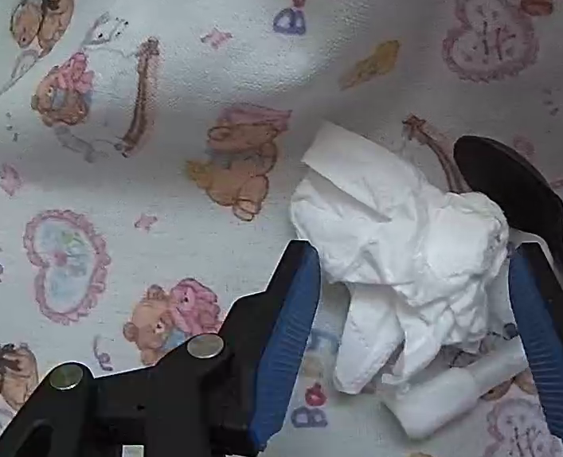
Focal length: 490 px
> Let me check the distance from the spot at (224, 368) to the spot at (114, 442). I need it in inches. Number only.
1.1
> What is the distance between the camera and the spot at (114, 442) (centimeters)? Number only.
8.1
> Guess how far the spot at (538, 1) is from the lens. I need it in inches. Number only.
3.6
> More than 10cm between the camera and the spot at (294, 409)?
yes
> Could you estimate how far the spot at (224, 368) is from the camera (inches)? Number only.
3.3
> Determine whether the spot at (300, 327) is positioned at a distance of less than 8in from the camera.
yes
